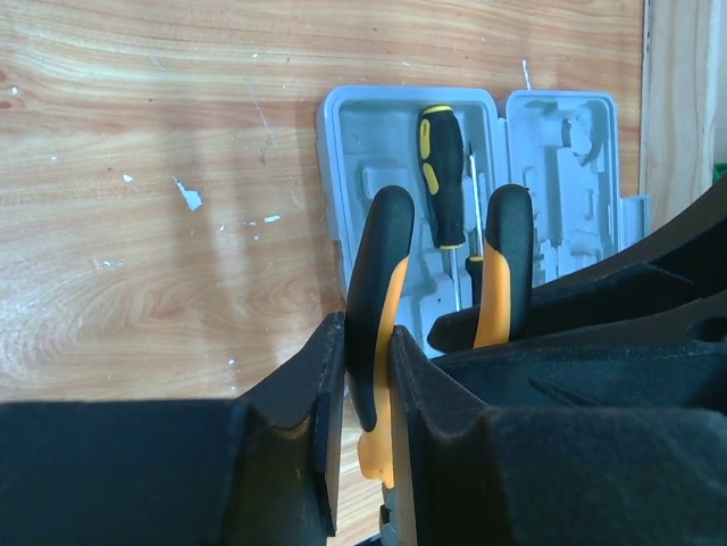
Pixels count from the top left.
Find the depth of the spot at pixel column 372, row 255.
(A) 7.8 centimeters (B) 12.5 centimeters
B
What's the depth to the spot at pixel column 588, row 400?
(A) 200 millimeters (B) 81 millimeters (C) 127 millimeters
C
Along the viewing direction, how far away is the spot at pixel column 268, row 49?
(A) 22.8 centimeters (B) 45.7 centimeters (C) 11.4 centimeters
A
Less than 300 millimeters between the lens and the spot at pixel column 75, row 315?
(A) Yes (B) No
A
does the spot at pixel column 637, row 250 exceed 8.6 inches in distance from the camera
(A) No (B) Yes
A
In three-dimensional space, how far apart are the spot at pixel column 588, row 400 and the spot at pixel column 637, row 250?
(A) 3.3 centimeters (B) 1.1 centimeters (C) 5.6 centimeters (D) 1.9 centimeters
C
